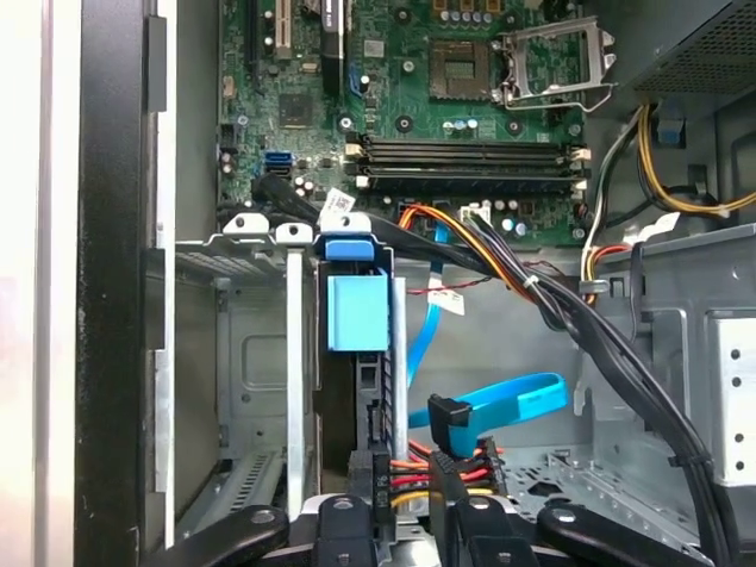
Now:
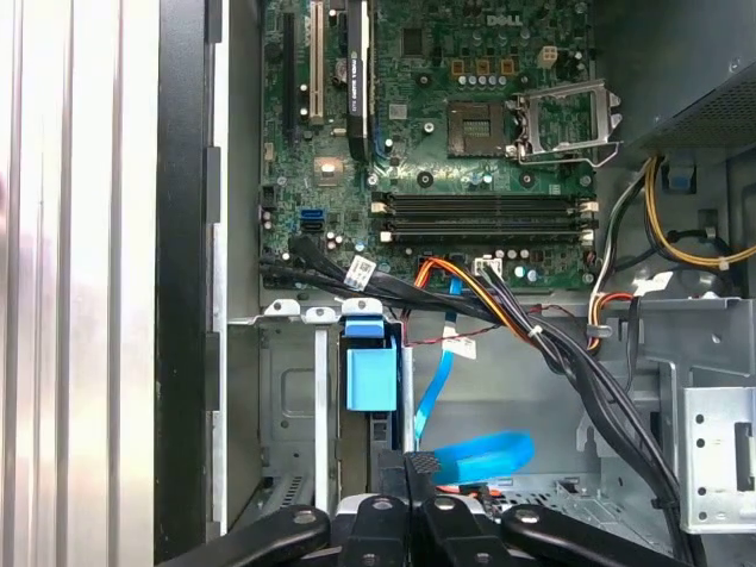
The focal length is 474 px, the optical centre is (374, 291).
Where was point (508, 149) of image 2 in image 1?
[494, 93]
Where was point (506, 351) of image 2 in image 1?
[492, 315]
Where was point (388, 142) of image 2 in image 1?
[364, 79]
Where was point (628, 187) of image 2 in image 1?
[617, 139]
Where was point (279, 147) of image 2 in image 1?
[240, 83]
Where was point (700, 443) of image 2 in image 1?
[736, 382]
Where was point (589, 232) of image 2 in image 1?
[582, 180]
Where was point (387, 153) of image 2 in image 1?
[363, 92]
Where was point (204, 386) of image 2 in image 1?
[144, 317]
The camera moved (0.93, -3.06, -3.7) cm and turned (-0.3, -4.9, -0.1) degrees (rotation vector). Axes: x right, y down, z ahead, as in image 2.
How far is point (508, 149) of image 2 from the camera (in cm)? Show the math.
Match in image 1: (494, 93)
Lens distortion: small
With the camera's turn undone = (494, 93) rotated by (0.3, 4.9, 0.1) degrees = (539, 85)
Parallax in y = 85 - 149 = -64 px
Pixels from centre = 85 - 291 = -206 px
Depth = (focal length × move down - pixels from centre × move ahead) / parallax = (474 × (-3.06) - (-206) × (-3.7)) / (-64) = (-1450.44 - 762.2) / (-64) = -2212.64 / (-64) = 34.6 cm
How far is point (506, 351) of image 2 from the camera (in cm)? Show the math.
Match in image 1: (492, 315)
Lens distortion: small
With the camera's turn undone = (492, 315) rotated by (0.3, 4.9, 0.1) degrees = (536, 313)
Parallax in y = 313 - 351 = -38 px
Pixels from centre = 313 - 291 = 22 px
Depth = (focal length × move down - pixels from centre × move ahead) / parallax = (474 × (-3.06) - 22 × (-3.7)) / (-38) = (-1450.44 - (-81.4)) / (-38) = -1369.04 / (-38) = 36.0 cm
